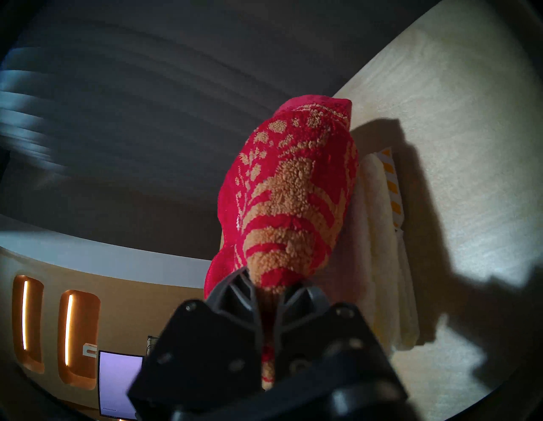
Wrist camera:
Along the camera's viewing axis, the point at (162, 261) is 52.7 in out.
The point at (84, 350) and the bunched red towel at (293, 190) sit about 88.7 in from each other.
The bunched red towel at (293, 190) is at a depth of 4.3 in.
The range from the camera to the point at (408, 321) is 5.0 in.
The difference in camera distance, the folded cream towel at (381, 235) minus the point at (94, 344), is -48.3 in.
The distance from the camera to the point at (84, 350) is 50.3 in.
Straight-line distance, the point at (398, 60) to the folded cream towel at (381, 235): 8.0 in.
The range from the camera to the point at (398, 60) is 7.7 in.
